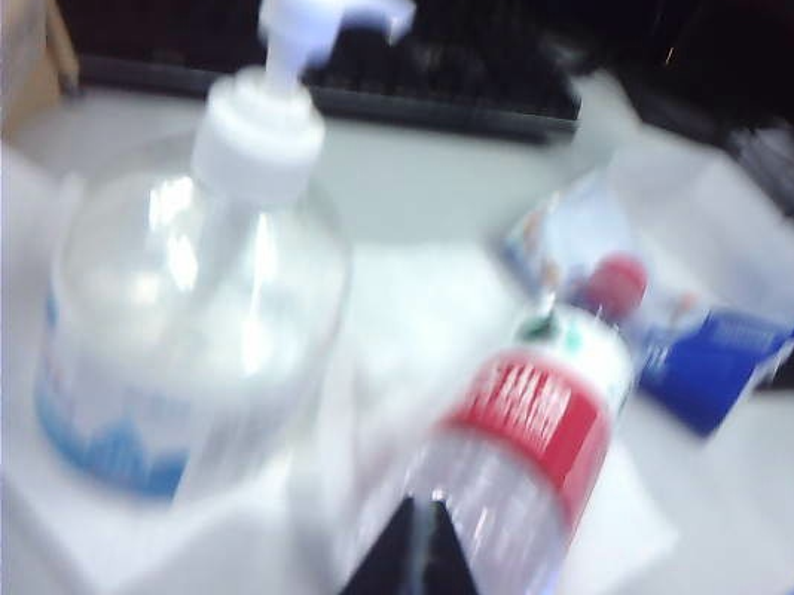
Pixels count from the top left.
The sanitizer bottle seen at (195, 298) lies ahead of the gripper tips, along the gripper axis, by 8.3 centimetres.
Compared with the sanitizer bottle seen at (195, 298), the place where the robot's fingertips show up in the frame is lower.
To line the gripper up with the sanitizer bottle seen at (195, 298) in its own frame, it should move 6.8 centimetres left and 2.0 centimetres down.
